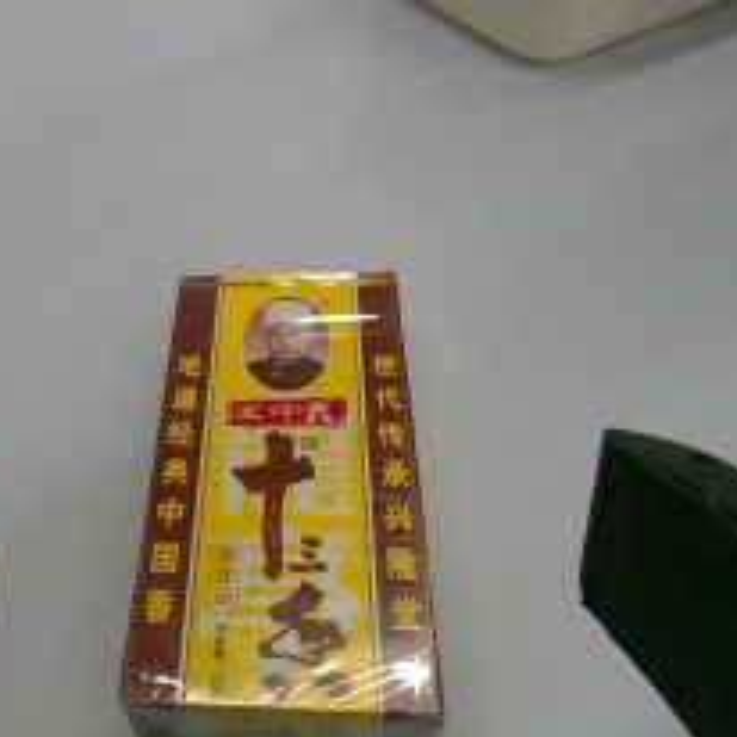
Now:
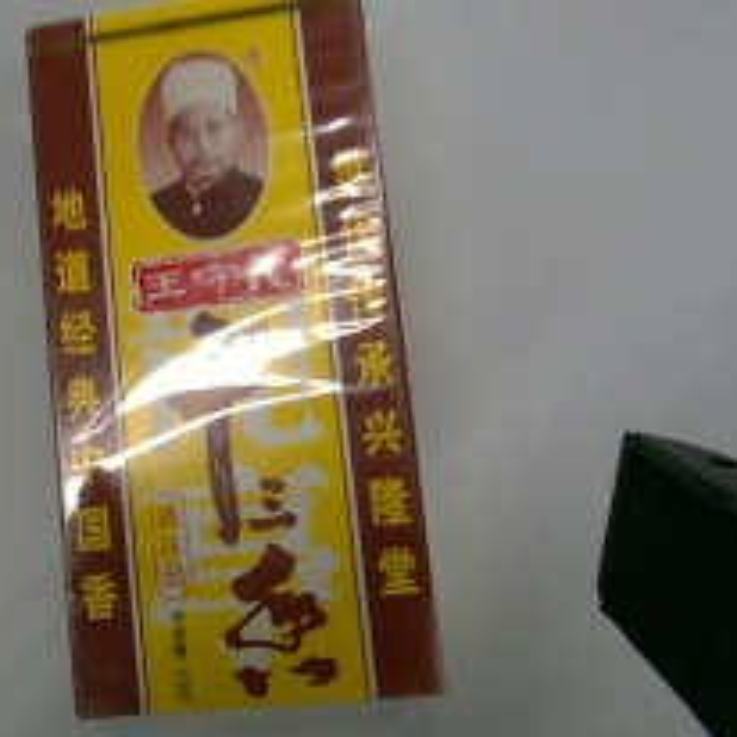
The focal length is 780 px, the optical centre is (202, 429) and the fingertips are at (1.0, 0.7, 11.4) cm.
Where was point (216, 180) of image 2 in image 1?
[293, 361]
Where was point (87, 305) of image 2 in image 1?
[190, 418]
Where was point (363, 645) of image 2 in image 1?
[374, 667]
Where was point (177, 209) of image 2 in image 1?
[263, 373]
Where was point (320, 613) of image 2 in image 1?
[340, 638]
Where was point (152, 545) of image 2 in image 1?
[209, 573]
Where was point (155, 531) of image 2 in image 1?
[214, 563]
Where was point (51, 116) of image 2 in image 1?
[188, 318]
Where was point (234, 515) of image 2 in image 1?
[278, 558]
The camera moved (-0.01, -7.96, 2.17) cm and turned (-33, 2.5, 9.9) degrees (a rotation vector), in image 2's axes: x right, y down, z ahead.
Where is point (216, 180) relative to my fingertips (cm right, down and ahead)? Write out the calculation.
In image 1: (293, 361)
Lens distortion: small
With the camera's turn undone = (293, 361) rotated by (33, -2.5, -9.9) degrees = (214, -193)
Parallax in y = -193 - 180 = -373 px
Pixels from centre = -193 - 429 = -622 px
Depth = (focal length * move down - pixels from centre * move ahead) / parallax = (780 * (-7.96) - (-622) * 2.17) / (-373) = (-6208.8 - (-1349.74)) / (-373) = -4859.06 / (-373) = 13.0 cm
Right of the camera = (x - centre x) * depth / focal length = (216 - 202) * 13.0 / 780 = 0.2 cm
Down from the camera = (y - centre y) * depth / focal length = (180 - 429) * 13.0 / 780 = -4.2 cm
Offset = (right, down, depth) - fingertips = (0.2, -4.2, 13.0) - (1.0, 0.7, 11.4) = (-0.8, -4.9, 1.6) cm
Between the fingers? no
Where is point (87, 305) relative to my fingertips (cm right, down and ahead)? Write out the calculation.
In image 1: (190, 418)
Lens distortion: small
With the camera's turn undone = (190, 418) rotated by (33, -2.5, -9.9) degrees = (102, -85)
Parallax in y = -85 - 305 = -390 px
Pixels from centre = -85 - 429 = -514 px
Depth = (focal length * move down - pixels from centre * move ahead) / parallax = (780 * (-7.96) - (-514) * 2.17) / (-390) = (-6208.8 - (-1115.38)) / (-390) = -5093.42 / (-390) = 13.1 cm
Right of the camera = (x - centre x) * depth / focal length = (87 - 202) * 13.1 / 780 = -1.9 cm
Down from the camera = (y - centre y) * depth / focal length = (305 - 429) * 13.1 / 780 = -2.1 cm
Offset = (right, down, depth) - fingertips = (-1.9, -2.1, 13.1) - (1.0, 0.7, 11.4) = (-2.9, -2.8, 1.7) cm
Between the fingers? no
